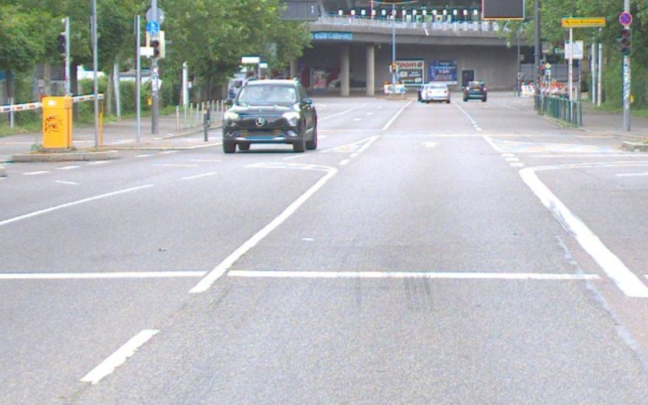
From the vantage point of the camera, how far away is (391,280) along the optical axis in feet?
68.4

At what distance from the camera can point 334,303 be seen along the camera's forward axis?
62.4 feet

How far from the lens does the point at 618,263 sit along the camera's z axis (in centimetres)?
2321

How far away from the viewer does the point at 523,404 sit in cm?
1298

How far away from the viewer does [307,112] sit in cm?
6150

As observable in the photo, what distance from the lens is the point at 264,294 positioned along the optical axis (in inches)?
781

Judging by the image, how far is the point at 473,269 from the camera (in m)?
22.3

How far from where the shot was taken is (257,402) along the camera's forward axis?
42.3 feet
